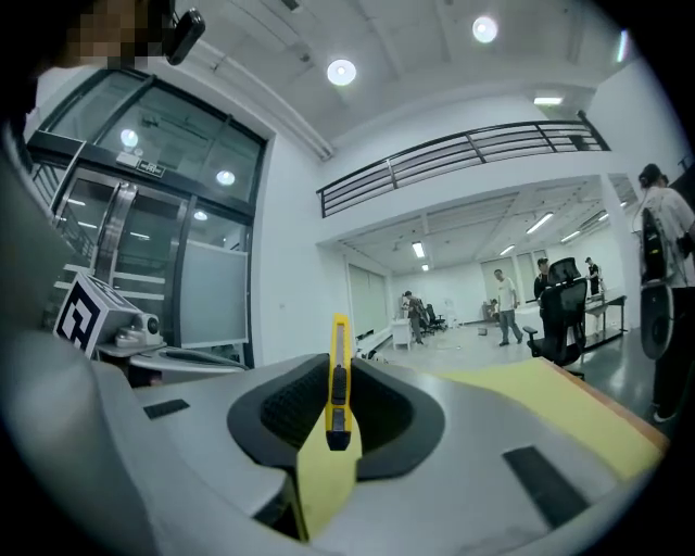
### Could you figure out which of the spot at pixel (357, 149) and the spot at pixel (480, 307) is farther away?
The spot at pixel (480, 307).

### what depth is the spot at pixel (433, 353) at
317 cm.

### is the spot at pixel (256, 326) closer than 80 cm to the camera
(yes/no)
No.

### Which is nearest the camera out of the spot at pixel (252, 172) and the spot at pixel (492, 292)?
The spot at pixel (252, 172).

